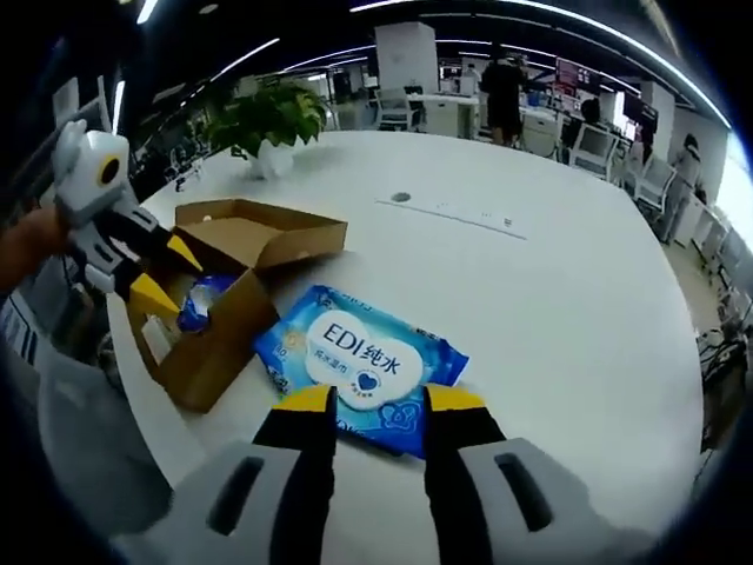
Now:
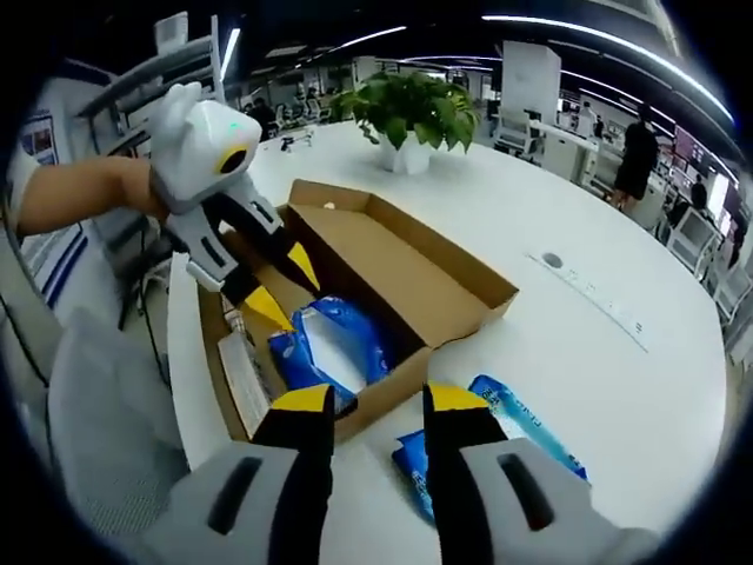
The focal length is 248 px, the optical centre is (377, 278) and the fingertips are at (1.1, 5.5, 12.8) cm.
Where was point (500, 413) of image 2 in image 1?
[334, 308]
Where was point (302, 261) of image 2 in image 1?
[182, 249]
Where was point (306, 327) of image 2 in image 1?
[192, 297]
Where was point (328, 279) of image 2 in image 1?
[212, 267]
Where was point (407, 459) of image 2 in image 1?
[263, 357]
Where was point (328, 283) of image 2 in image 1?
[212, 268]
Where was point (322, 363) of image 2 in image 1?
[201, 312]
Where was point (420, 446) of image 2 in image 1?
[270, 345]
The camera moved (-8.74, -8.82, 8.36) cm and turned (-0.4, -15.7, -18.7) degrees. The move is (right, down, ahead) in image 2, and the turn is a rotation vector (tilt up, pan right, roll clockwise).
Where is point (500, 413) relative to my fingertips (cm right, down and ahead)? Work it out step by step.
Same point in image 1: (334, 308)
Lens distortion: too large to triangulate
Depth by eye ≈ 16.5 cm
Right of the camera ≈ 10.2 cm
Down from the camera ≈ 11.3 cm
From the fingertips = (right, down, depth) - fingertips = (10.2, 11.3, 16.5) - (1.1, 5.5, 12.8) = (9.1, 5.8, 3.7) cm
Between the fingers? no
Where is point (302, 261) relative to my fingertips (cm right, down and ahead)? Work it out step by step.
Same point in image 1: (182, 249)
Lens distortion: too large to triangulate
Depth by eye ≈ 21.5 cm
Right of the camera = (x - centre x) × depth / focal length = (302 - 377) × 21.5 / 248 = -6.5 cm
Down from the camera = (y - centre y) × depth / focal length = (261 - 278) × 21.5 / 248 = -1.5 cm
From the fingertips = (right, down, depth) - fingertips = (-6.5, -1.5, 21.5) - (1.1, 5.5, 12.8) = (-7.6, -7.0, 8.7) cm
Between the fingers? no
